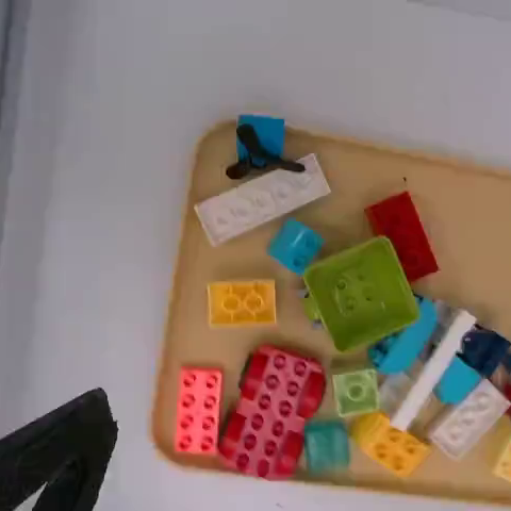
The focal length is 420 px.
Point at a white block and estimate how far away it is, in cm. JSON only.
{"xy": [464, 423], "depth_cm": 32.8}
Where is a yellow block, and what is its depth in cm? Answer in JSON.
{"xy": [238, 303], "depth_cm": 29.8}
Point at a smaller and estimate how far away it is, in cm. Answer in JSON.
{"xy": [296, 244], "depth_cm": 28.8}
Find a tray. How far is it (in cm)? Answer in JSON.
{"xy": [490, 220], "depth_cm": 33.3}
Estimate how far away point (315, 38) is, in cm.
31.9
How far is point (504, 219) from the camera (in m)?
0.334
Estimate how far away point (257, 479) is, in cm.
33.3
